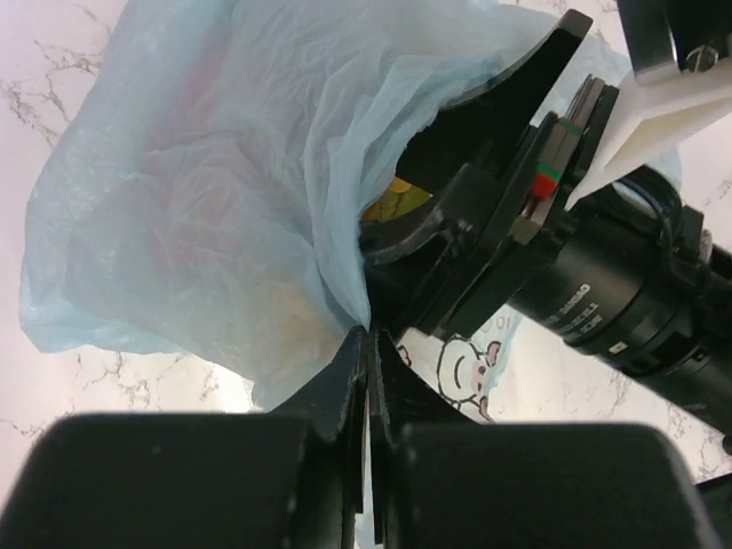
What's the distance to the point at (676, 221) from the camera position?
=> 15.0cm from the camera.
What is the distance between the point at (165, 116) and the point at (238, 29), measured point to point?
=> About 6.9cm, straight-line.
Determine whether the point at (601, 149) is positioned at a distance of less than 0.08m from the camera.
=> Nope.
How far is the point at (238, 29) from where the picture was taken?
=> Around 26.9cm.
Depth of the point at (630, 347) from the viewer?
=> The depth is 15.4cm.
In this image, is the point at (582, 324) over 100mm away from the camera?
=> Yep.
